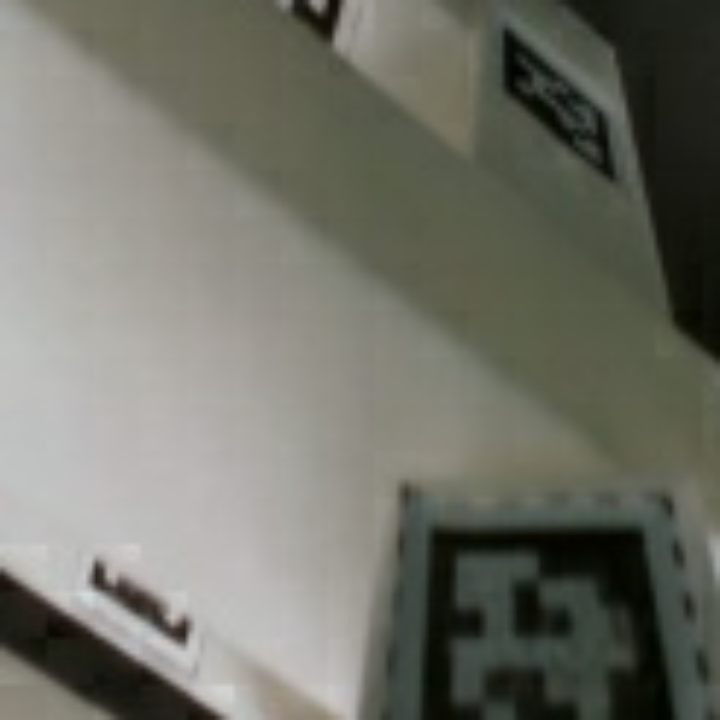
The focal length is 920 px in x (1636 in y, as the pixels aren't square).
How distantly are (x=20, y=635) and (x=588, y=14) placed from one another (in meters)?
0.156

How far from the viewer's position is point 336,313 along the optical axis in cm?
9.0

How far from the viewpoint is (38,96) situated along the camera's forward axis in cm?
8.8

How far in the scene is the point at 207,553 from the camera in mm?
97

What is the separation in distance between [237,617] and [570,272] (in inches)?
1.75

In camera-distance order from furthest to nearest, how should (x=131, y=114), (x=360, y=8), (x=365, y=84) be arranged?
(x=360, y=8) > (x=365, y=84) > (x=131, y=114)

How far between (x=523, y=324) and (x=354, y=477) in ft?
0.066

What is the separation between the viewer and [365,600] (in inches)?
3.78

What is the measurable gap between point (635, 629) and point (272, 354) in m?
0.039

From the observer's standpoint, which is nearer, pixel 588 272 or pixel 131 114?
pixel 131 114

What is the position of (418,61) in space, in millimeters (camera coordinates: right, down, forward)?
(9, -27, 149)

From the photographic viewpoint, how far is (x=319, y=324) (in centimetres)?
9.0

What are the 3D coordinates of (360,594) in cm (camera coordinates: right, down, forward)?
(0.0, 1.4, 9.6)

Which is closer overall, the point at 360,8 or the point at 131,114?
the point at 131,114

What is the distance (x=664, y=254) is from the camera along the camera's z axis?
0.188 meters

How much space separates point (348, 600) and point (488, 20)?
71mm

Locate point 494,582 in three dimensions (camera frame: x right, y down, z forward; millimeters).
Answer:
(11, 10, 75)

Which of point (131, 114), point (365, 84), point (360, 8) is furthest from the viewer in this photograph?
point (360, 8)

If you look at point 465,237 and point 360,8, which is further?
point 360,8

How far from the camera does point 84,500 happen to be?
0.097 m

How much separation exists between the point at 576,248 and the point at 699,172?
0.268 ft

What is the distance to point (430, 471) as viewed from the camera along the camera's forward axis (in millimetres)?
93

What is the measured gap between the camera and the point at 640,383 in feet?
0.335
